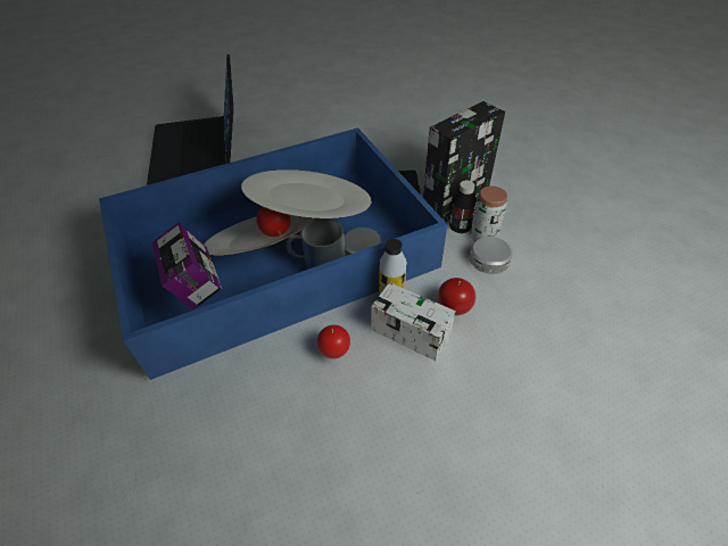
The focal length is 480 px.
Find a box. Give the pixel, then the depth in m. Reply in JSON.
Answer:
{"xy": [185, 266], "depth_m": 0.786}

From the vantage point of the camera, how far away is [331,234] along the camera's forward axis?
3.266 ft

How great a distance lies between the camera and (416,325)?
814 mm

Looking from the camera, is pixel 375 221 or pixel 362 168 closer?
pixel 375 221

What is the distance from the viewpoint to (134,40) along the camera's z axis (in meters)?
1.857

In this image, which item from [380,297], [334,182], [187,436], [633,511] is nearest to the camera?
[633,511]

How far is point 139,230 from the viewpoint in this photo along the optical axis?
107.3 centimetres

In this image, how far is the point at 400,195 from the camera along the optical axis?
3.418ft

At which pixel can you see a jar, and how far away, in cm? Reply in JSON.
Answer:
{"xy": [488, 213], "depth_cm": 98.1}

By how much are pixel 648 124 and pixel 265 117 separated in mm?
1123

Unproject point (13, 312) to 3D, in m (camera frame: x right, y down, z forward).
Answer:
(-0.697, 0.078, 0.947)

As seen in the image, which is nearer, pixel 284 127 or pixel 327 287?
pixel 327 287

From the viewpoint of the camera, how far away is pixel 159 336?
2.548ft

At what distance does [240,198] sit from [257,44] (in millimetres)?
966

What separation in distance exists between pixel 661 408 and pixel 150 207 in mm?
1059

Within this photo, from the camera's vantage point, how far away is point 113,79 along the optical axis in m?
1.634

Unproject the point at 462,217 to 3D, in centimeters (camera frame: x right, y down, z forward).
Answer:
(21.6, -12.1, 104.5)

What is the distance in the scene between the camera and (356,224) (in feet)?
3.611

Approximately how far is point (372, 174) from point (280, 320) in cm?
45.5
